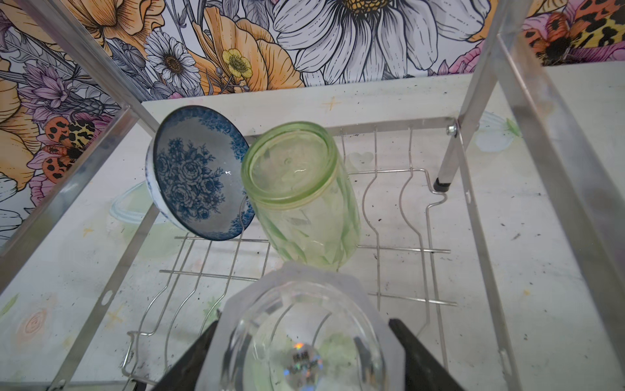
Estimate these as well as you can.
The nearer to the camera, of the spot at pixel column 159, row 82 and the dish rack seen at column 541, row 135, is the dish rack seen at column 541, row 135.
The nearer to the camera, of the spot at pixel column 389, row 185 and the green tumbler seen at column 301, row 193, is the green tumbler seen at column 301, row 193.
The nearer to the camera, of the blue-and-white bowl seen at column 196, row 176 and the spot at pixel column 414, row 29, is the blue-and-white bowl seen at column 196, row 176.
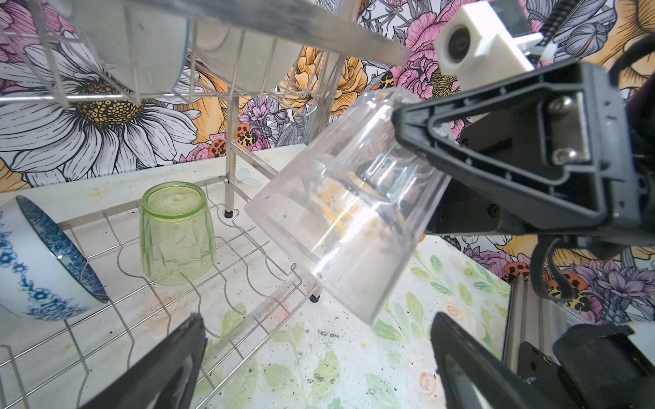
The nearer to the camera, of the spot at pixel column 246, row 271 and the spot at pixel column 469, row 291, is the spot at pixel column 246, row 271.
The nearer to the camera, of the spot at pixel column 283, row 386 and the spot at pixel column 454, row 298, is the spot at pixel column 283, row 386.
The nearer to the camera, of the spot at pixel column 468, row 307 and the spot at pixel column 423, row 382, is the spot at pixel column 423, row 382.
